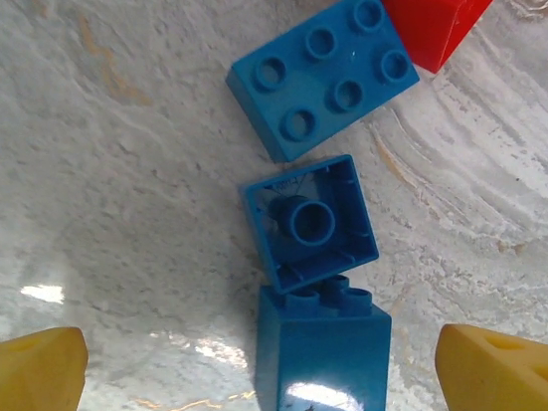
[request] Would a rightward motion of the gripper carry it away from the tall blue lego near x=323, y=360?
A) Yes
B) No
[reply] B) No
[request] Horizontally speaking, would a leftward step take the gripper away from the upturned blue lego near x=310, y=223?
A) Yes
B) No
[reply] A) Yes
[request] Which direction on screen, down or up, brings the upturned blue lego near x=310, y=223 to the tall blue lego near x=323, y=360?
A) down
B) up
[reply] A) down
